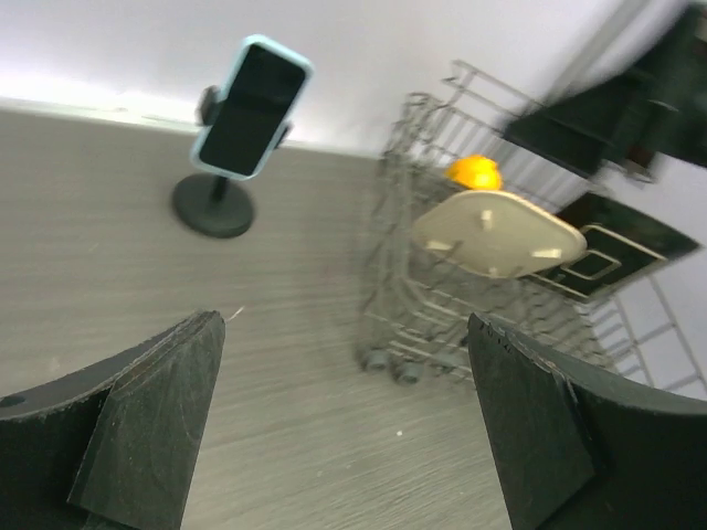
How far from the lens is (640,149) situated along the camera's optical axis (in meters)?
0.269

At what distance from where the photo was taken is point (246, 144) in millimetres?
473

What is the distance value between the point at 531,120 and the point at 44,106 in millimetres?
608

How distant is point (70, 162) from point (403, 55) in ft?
1.817

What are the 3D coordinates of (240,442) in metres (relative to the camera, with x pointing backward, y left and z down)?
(-0.424, 0.112, 0.172)

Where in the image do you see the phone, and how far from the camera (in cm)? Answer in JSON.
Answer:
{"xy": [250, 107], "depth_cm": 44.2}

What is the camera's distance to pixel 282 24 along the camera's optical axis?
645 millimetres

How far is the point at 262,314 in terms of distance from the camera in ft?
1.718

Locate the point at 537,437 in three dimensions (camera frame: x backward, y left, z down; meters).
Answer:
(-0.096, -0.041, 0.038)

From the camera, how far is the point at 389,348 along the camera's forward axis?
57.0cm

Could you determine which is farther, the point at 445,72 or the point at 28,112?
the point at 445,72

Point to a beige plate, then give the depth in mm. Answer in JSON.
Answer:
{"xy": [497, 232], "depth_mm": 549}

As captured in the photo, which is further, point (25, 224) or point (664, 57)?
point (25, 224)

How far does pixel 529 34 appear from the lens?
0.816 m

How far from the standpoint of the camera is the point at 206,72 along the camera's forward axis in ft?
2.184

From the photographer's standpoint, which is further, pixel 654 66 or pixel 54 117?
pixel 54 117

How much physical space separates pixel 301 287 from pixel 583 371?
0.497 metres

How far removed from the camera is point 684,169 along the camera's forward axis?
74.2 cm

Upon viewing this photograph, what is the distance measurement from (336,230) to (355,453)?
32.9cm
